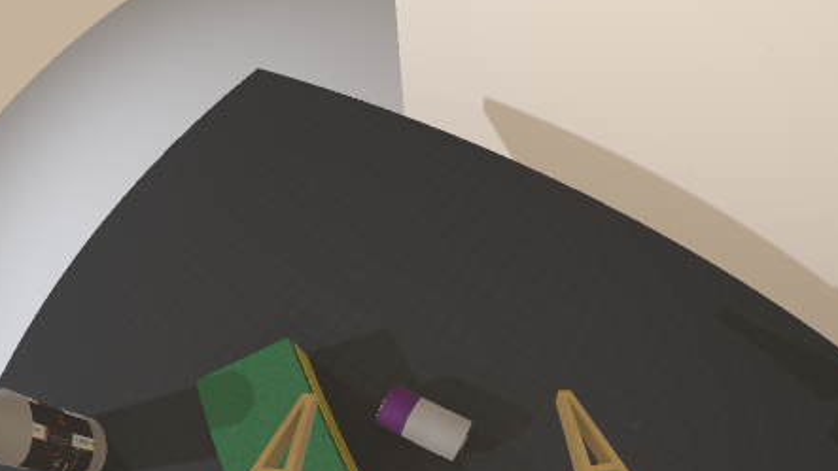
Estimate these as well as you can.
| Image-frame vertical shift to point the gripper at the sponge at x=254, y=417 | down |
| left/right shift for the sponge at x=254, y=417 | left: 4.1 inches |
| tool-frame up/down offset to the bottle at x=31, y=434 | down: 2.7 inches |
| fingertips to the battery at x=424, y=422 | 4.4 inches |
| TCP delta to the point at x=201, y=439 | left: 6.2 inches; down: 4.8 inches; forward: 2.7 inches |
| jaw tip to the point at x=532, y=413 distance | 5.9 inches |
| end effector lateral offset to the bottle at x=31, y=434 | left: 9.8 inches |
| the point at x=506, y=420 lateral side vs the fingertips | right |
